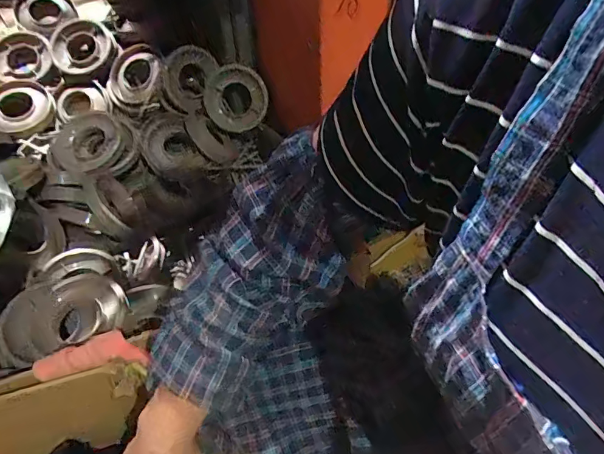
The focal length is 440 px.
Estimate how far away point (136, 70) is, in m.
0.90
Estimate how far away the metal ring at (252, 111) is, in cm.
88.0
